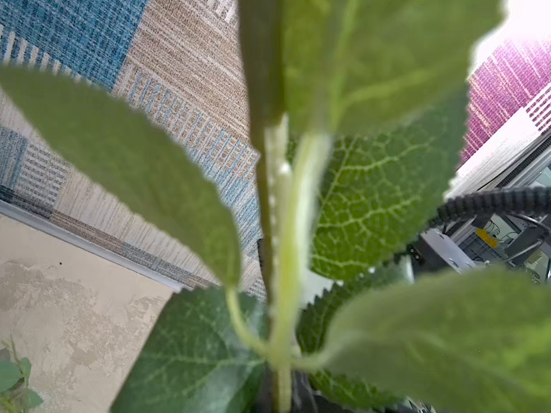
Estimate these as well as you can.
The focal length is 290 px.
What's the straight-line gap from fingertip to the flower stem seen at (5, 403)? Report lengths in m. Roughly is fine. Around 0.39 m.
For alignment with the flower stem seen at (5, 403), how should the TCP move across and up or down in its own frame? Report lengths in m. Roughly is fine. Left by 0.30 m, then down by 0.22 m.
